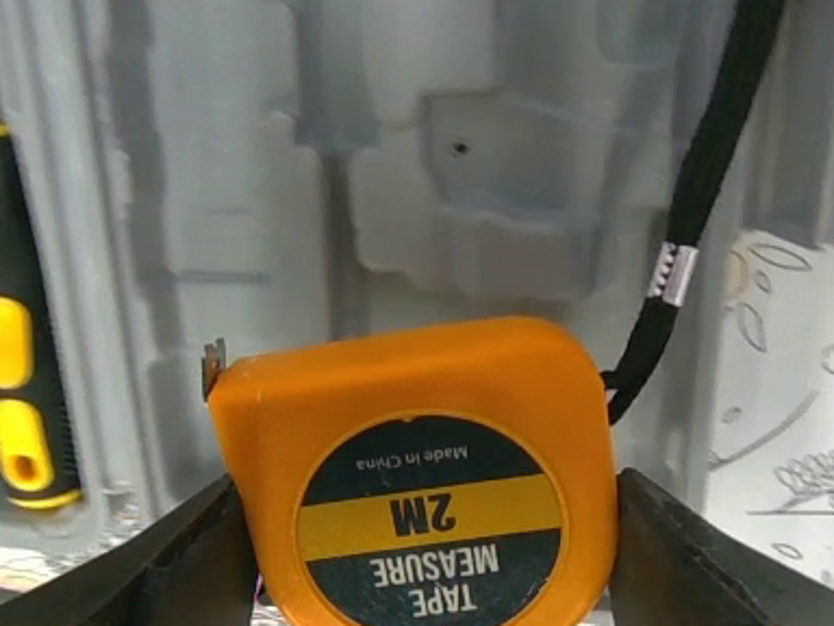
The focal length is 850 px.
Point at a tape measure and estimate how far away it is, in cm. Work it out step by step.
Location: (422, 472)
Edge pixels: (250, 531), (613, 476)
Apparent size = √((613 - 250)² + (531 - 476)²) = 367 px
Actual size ≈ 5.6 cm
Distance = focal length · actual size / apparent size = 850 · 5.6 / 367 = 13.0 cm
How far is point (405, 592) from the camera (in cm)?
13.1
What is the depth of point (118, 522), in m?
0.20
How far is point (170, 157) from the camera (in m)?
0.18
